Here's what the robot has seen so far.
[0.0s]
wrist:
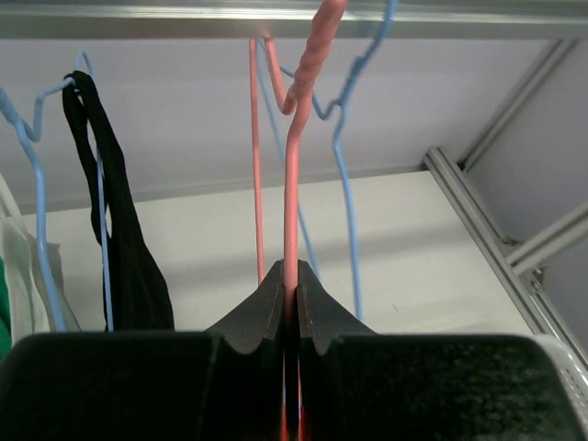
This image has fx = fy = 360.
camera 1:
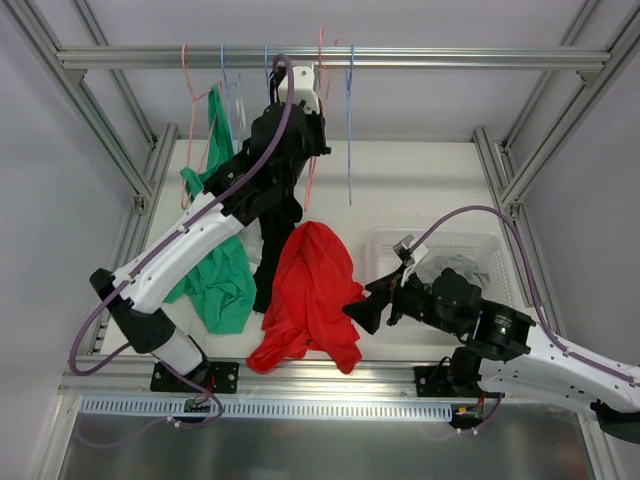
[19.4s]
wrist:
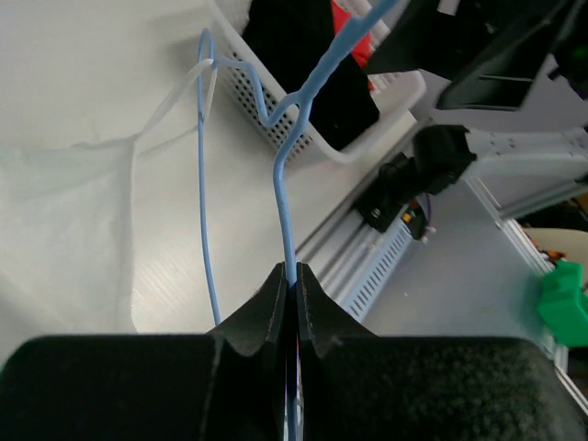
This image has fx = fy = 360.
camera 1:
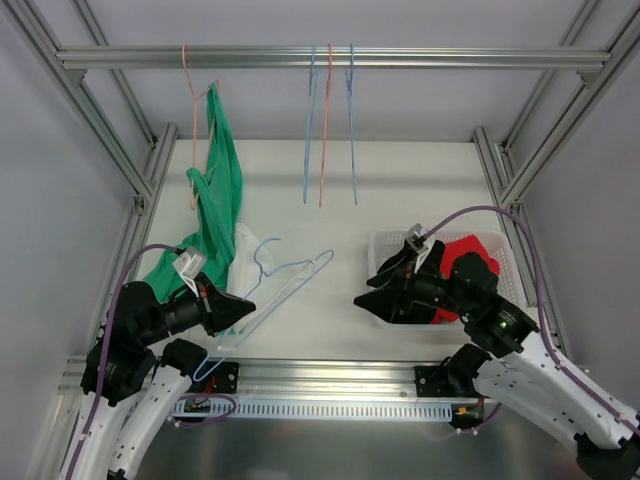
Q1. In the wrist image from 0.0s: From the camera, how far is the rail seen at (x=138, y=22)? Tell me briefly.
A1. Looks like 13.8 cm.

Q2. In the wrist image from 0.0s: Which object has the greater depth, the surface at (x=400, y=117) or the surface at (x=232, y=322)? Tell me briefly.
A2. The surface at (x=400, y=117), I'd say.

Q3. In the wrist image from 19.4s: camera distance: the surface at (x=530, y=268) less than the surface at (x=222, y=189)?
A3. no

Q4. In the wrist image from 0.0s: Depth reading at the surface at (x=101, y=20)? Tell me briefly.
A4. I'd say 13.4 cm.

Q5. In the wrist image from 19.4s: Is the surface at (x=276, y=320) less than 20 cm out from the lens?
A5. yes

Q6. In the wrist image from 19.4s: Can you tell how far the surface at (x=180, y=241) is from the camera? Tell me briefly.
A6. Estimated at 38.5 cm.

